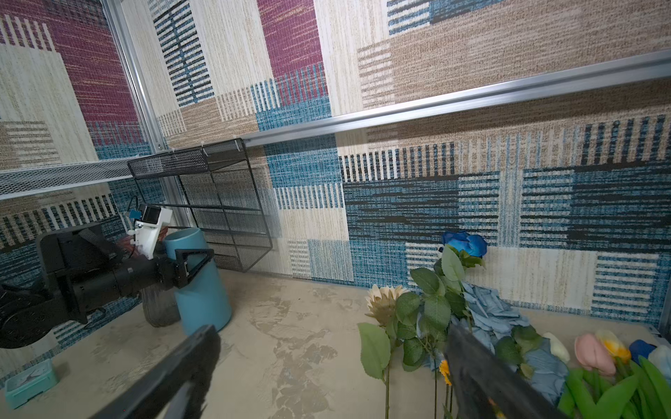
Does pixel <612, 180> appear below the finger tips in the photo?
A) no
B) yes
A

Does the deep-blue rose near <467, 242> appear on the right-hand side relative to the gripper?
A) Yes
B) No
A

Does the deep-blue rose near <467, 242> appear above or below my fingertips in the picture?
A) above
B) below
A

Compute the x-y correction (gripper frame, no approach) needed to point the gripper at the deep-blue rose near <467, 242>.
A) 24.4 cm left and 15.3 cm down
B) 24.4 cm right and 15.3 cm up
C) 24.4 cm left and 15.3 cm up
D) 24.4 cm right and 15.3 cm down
D

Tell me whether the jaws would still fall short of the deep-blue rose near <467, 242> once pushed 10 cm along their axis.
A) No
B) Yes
B

